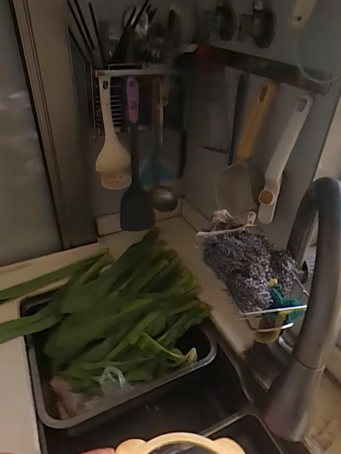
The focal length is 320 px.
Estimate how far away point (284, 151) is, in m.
0.529
